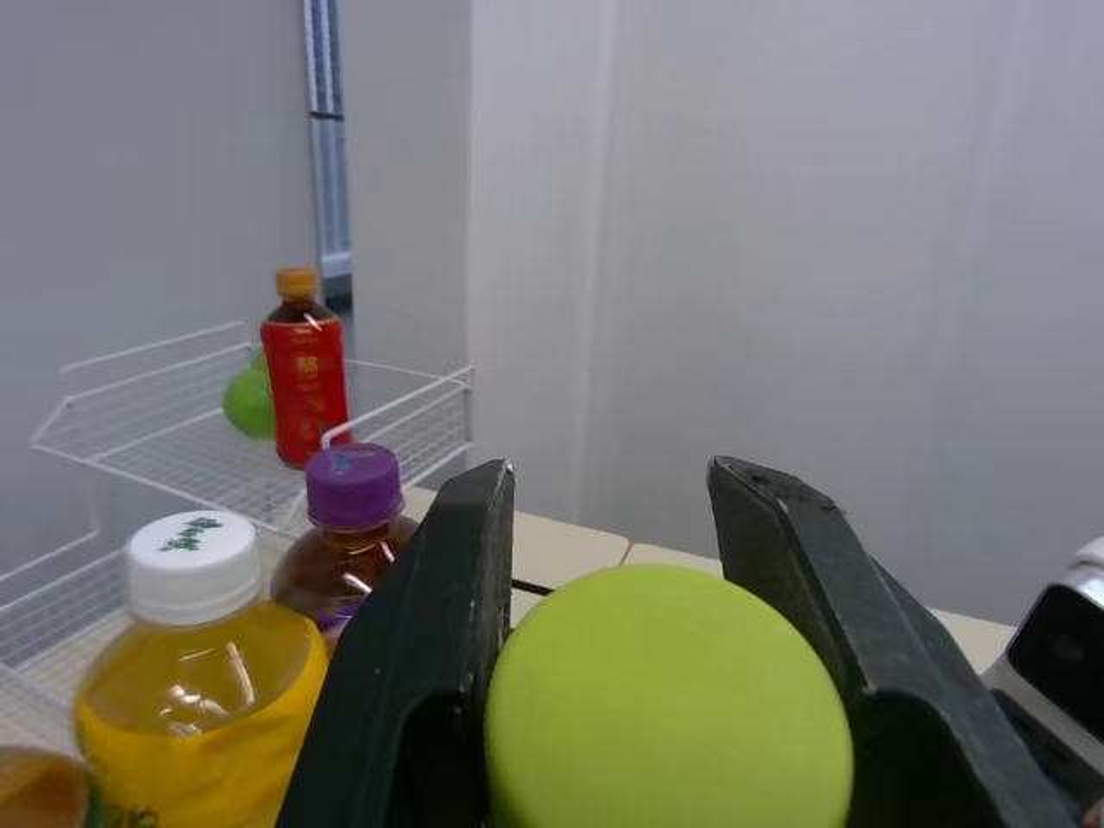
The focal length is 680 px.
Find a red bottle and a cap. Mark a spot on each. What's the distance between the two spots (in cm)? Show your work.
Red bottle: at (301, 332), depth ≈ 41.8 cm
Cap: at (194, 561), depth ≈ 17.4 cm
Gap across the image ≈ 10.9 cm
Depth gap = 41.8 - 17.4 = 24.4 cm
Distance = sqrt(gap across the image^2 + depth gap^2) = sqrt(10.9^2 + 24.4^2) = 26.7 cm
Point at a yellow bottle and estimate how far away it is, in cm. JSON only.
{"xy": [194, 706], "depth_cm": 16.5}
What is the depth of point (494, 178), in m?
0.790
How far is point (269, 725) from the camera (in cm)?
17.1
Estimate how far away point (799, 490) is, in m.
0.081
